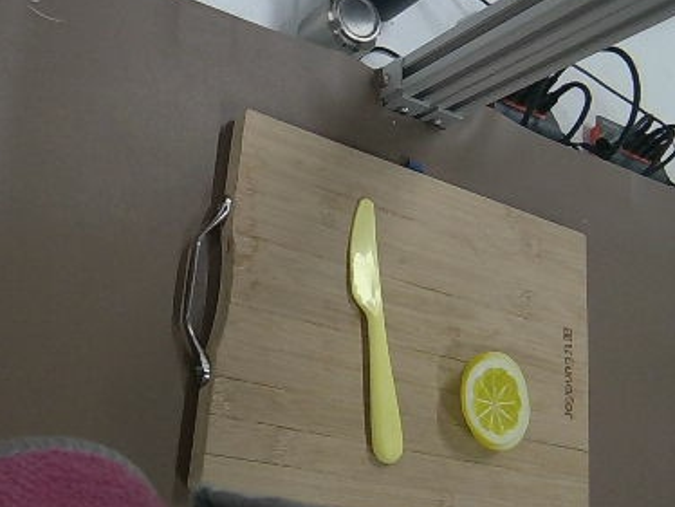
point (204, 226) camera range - 52cm
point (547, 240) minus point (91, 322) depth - 23cm
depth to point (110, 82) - 50cm
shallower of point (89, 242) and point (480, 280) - point (89, 242)
